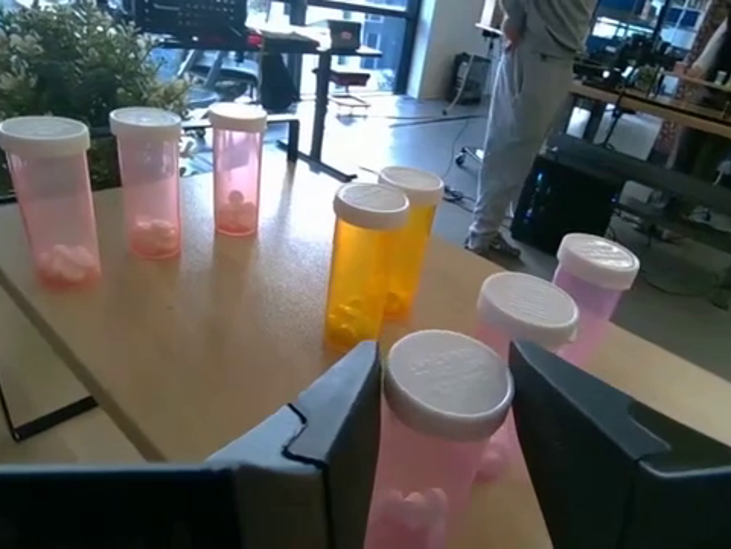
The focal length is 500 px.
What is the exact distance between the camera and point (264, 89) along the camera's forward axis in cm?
346.0

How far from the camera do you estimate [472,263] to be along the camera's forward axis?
284 mm

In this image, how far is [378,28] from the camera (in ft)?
15.87

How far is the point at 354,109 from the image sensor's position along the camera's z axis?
176.67 inches

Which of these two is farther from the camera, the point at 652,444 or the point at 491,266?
the point at 491,266

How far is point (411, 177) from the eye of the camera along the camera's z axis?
0.646 feet

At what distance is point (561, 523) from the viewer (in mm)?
78

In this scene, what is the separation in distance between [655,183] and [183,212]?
274.6 cm

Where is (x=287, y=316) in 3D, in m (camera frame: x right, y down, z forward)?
(-0.033, 0.018, 0.215)

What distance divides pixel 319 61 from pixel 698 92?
203.5cm

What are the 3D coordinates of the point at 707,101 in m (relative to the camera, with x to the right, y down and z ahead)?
(1.751, -0.888, 2.377)

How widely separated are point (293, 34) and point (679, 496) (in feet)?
9.09

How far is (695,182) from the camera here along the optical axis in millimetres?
2379

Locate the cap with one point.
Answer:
(445,380)

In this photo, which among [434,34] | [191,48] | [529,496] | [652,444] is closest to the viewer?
[652,444]

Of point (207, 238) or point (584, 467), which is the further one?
point (207, 238)

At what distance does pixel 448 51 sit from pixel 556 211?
10.929ft

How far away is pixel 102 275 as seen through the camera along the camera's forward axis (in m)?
0.22

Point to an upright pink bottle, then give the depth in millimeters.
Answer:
(440,443), 94 millimeters
